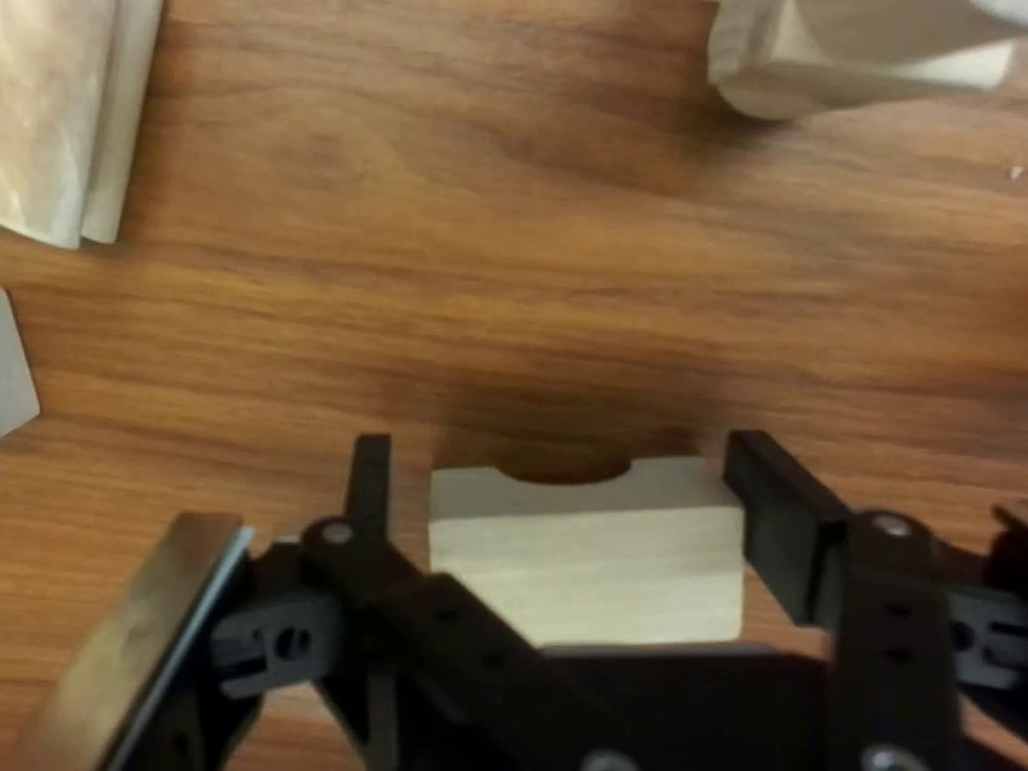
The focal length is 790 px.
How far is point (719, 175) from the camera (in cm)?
16.7
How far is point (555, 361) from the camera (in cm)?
17.9
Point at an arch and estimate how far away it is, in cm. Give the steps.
Pixel: (588, 574)
Edge pixels: (431, 562), (742, 546)
Size in the image = √((742 - 431)² + (562 - 546)²) = 311 px
Real size ≈ 6.1 cm
Distance from the camera = focal length · real size / size in the image = 790 · 6.1 / 311 = 15.5 cm
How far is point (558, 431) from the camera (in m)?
0.184
